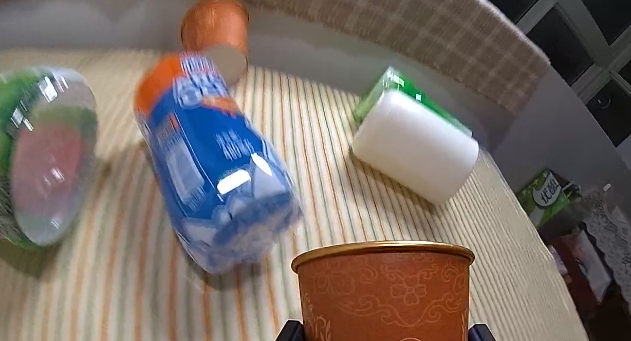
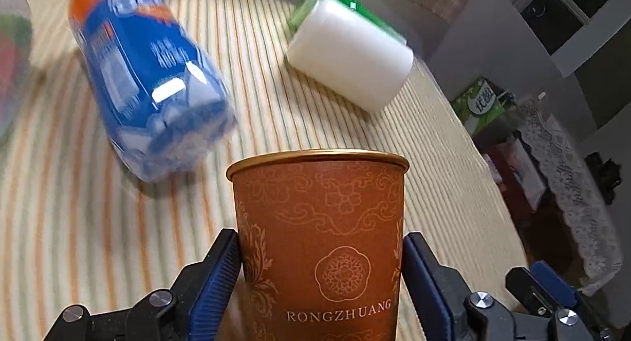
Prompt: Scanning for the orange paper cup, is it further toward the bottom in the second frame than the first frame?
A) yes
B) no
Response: B

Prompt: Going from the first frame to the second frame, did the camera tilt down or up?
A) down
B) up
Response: A

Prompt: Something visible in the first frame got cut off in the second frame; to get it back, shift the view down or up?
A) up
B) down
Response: A

